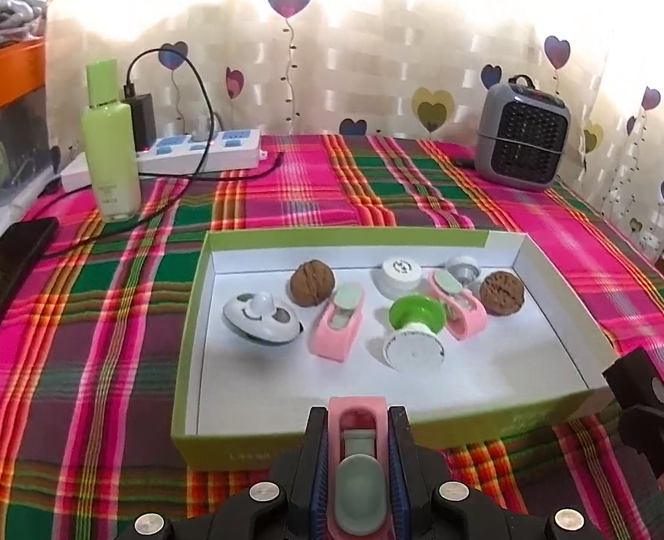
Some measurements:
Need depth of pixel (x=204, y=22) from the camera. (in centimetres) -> Its depth is about 43.1 centimetres.
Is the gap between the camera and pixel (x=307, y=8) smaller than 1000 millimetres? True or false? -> true
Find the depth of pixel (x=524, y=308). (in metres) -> Roughly 0.251 metres.
